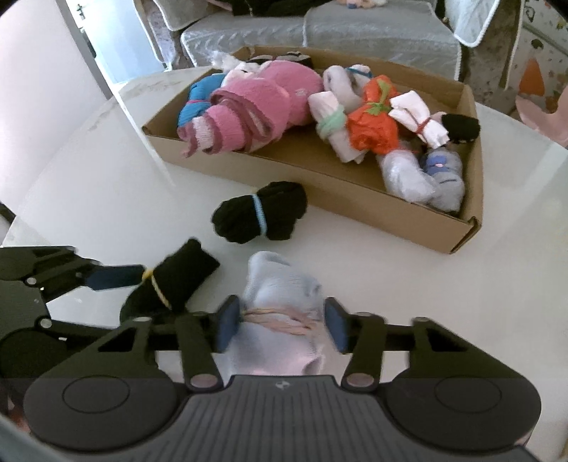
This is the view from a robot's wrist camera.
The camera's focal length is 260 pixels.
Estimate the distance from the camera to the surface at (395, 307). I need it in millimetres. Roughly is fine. 169 mm.
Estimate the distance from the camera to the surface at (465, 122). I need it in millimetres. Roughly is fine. 164 mm.
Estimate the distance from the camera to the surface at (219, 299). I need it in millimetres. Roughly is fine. 191 mm.
